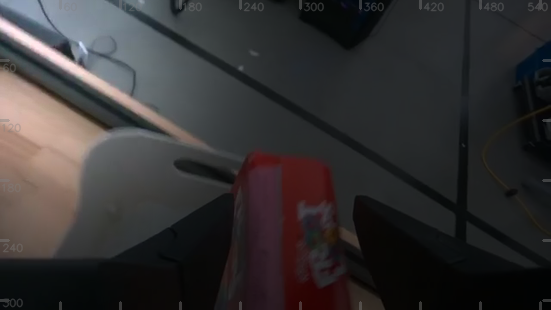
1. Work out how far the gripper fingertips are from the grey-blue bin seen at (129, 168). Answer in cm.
11.8 cm
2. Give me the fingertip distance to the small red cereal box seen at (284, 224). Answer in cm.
1.3 cm
